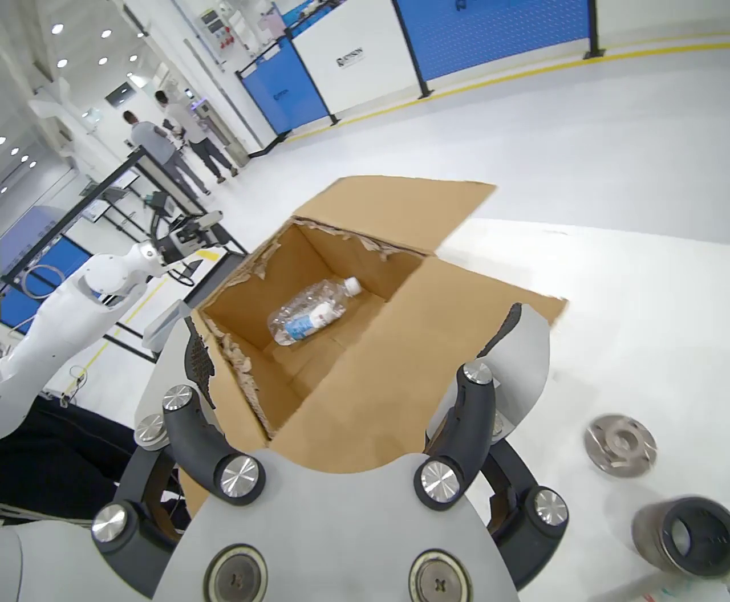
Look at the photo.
Depth reading at point (625, 196)?
[A] 1.58m
[B] 1.05m

[B]

So is point (552, 171) further from the camera than 0.57m, would you say?
[A] No
[B] Yes

[B]

Work out whether point (371, 158) or the grey metal flanged disc seen at (621, 444) is the more distant one.
[A] point (371, 158)
[B] the grey metal flanged disc seen at (621, 444)

[A]

Less than 5m between the lens and point (396, 59)?
[A] Yes
[B] No

[A]

How far away from the viewer does point (458, 165) sit?
[A] 0.44m
[B] 1.77m
[C] 0.89m

[B]

How far away does point (369, 257) sit from the point where this was shot?
[A] 0.24m
[B] 0.15m
[C] 0.39m
[D] 0.63m

[C]

